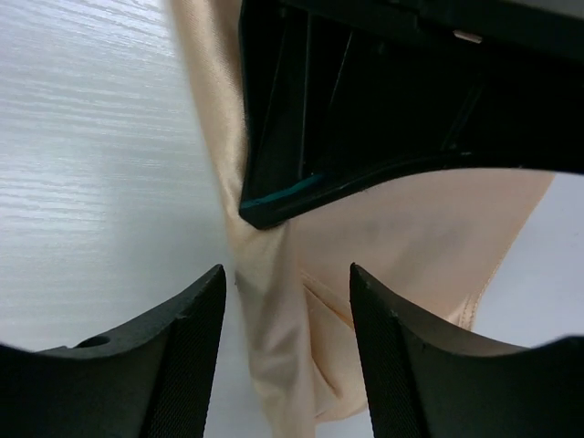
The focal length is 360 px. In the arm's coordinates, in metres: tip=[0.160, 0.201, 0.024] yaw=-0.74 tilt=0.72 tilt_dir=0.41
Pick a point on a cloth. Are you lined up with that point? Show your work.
Cloth: pixel (434, 234)
Where the gripper would land, going straight down: (284, 268)
Error right in the picture ~ 0.093 m
Error up in the picture ~ 0.001 m
Picture right, in the arm's axes = (cos(yaw), sin(yaw)) = (cos(-0.74), sin(-0.74)) = (0.738, -0.674)
Picture up, in the arm's axes = (-sin(yaw), cos(yaw)) = (0.674, 0.738)
Move = error right * picture right + error up * picture up = 0.093 * (0.738, -0.674) + 0.001 * (0.674, 0.738) = (0.069, -0.062) m
Goal = tip + move = (0.160, 0.201) + (0.069, -0.062) = (0.229, 0.139) m
Length of the move = sqrt(0.069**2 + (-0.062)**2) = 0.093 m
Lined up (within 0.02 m)? 0.093 >= 0.02, so no
